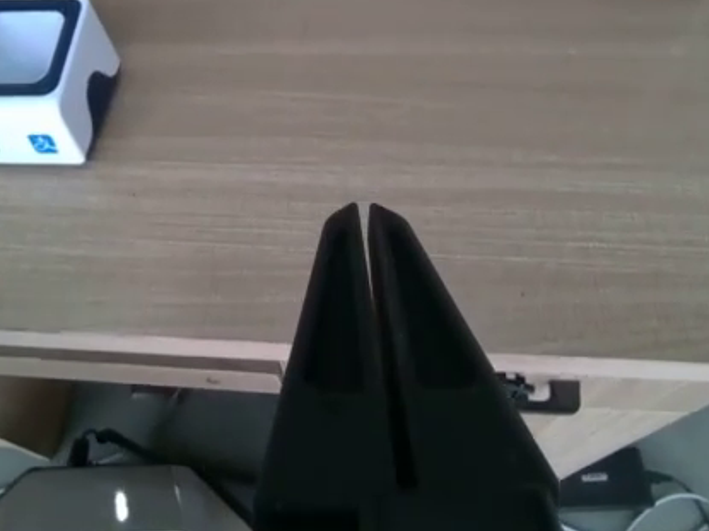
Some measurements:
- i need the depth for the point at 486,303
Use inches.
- 14.2in.
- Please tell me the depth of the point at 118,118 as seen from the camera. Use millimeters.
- 411mm.
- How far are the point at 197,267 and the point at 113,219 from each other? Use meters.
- 0.070m.
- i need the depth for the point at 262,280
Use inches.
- 13.8in.
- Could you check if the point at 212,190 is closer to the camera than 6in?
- No.
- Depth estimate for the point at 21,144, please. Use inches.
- 14.2in.
